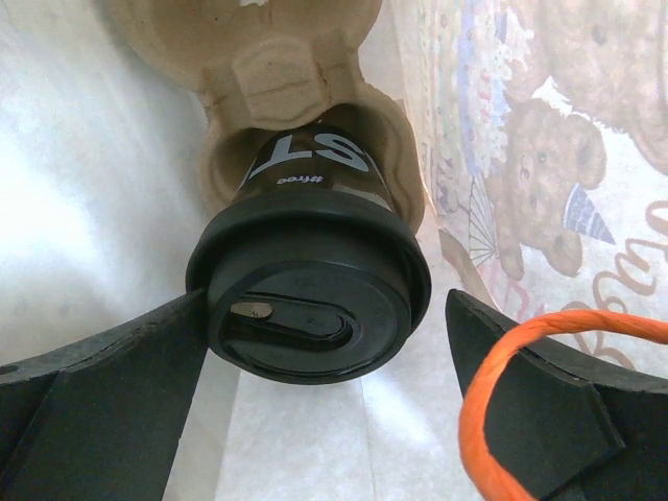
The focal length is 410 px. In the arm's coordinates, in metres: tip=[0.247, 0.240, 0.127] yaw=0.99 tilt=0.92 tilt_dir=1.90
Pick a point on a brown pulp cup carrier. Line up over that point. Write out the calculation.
Brown pulp cup carrier: at (214, 42)
Where the gripper would land: (327, 299)
Offset right in the picture: about -0.007 m
Offset up in the picture: about 0.103 m
Picture right, in the arm's axes = (cos(yaw), sin(yaw)) = (cos(0.99), sin(0.99)) = (0.549, 0.836)
Picture up, in the arm's axes = (-sin(yaw), cos(yaw)) = (-0.836, 0.549)
Move = offset right * picture right + offset up * picture up = -0.007 * (0.549, 0.836) + 0.103 * (-0.836, 0.549) = (-0.090, 0.051) m
Target = tip + move = (0.247, 0.240) + (-0.090, 0.051) = (0.157, 0.291) m
Length of the move = sqrt((-0.090)^2 + 0.051^2) = 0.103 m
Lined up to begin with (within 0.02 m)? 0.103 >= 0.02, so no
